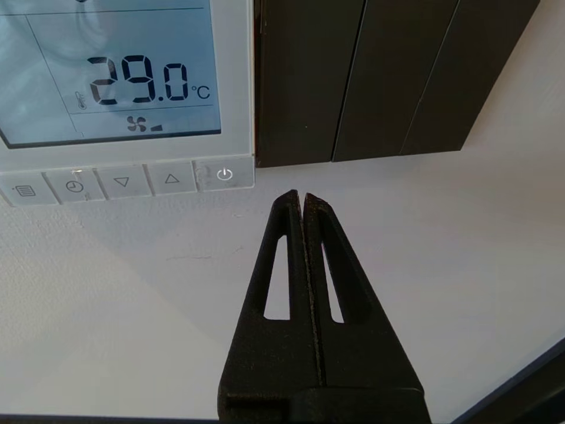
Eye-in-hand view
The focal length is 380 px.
Prompt: How far is the grey switch plate @ 363,76 from me, looking through this camera? (Unit: cm) A rough figure will do.
Response: 12cm

Prompt: What distance separates the power button @ 223,174 from the camera? (Unit: cm) A rough figure will do.
Response: 13cm

Prompt: How far are the white wall control panel @ 86,76 and the grey switch plate @ 363,76 from each other? (Unit: cm) A rough figure will do.
Response: 8cm

Prompt: Ranking the point at 8,26 and the point at 537,248 by distance from the camera, which comes out farther?
Response: the point at 537,248

Prompt: what's the gap in depth from the point at 394,56 to the point at 410,165
(Unit: cm) A rough figure will do.
Response: 5cm

